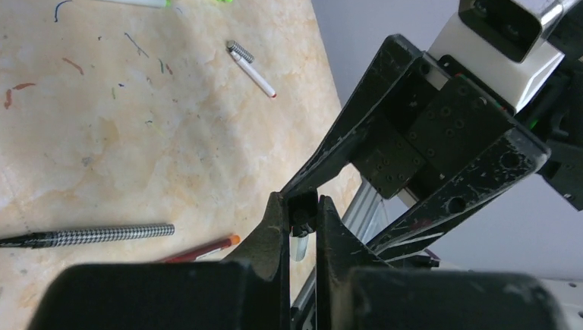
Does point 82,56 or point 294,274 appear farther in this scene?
point 294,274

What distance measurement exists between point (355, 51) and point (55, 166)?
545 mm

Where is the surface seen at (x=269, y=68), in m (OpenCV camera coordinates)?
(-0.028, -0.126, 0.427)

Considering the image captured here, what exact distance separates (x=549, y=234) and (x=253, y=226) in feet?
1.951

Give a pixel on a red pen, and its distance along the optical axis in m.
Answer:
(198,250), 0.291 m

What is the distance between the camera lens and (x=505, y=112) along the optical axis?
0.155m

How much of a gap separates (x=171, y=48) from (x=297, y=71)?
22.6cm

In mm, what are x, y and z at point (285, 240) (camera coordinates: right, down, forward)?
(-2, 21, 93)

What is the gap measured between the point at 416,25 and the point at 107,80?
51.4 centimetres

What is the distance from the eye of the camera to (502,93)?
163mm

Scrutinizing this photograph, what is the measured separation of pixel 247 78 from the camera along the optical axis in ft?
1.259

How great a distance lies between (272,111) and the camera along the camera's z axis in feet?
1.383

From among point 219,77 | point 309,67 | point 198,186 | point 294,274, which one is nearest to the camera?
point 198,186

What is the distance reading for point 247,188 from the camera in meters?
0.366

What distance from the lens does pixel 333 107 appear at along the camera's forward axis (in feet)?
1.912

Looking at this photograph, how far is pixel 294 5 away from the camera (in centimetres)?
50.1

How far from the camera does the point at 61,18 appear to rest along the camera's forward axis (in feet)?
0.731

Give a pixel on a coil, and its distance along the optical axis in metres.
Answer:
(241, 50), 0.369 metres
